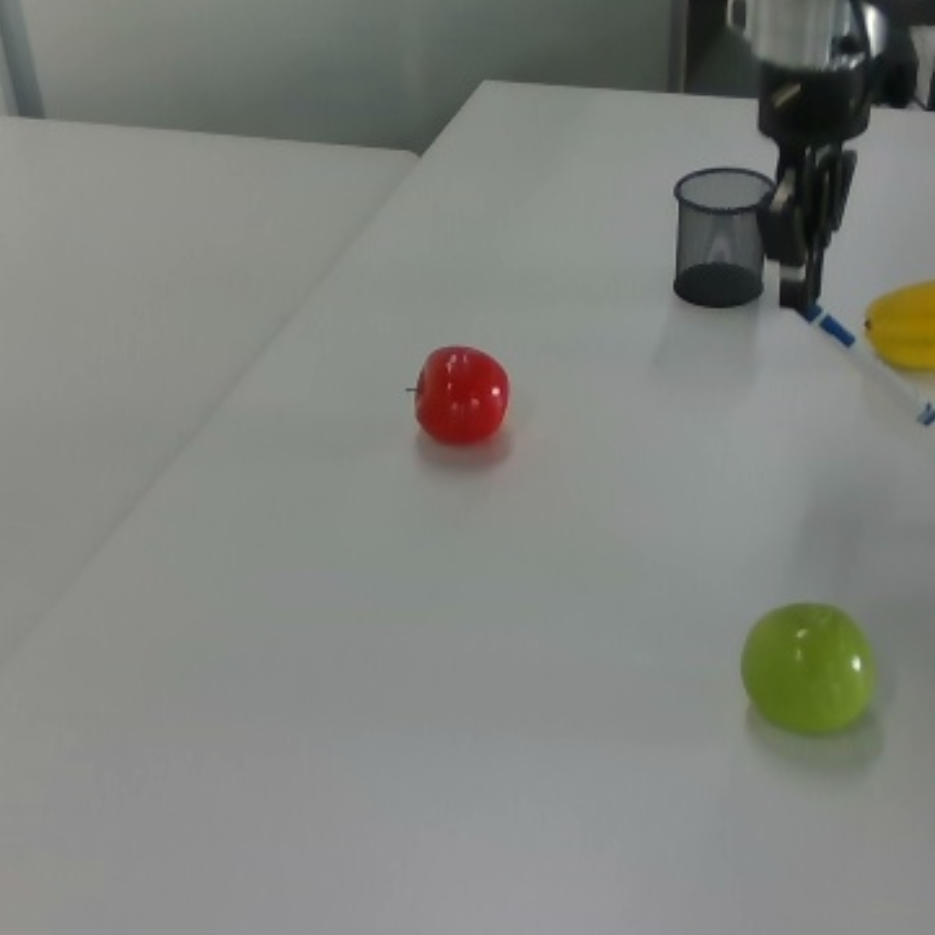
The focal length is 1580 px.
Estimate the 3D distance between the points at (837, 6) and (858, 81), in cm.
5.9
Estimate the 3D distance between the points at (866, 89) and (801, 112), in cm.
4.7
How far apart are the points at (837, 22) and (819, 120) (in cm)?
6.6
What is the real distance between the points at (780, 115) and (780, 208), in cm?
6.2
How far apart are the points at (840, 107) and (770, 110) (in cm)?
4.6
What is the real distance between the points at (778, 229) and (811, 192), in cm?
3.5
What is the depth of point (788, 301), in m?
1.14
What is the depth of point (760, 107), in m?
1.08
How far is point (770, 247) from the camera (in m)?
1.10
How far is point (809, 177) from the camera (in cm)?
107.6
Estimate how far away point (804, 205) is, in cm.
108.9
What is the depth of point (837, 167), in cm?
110.0
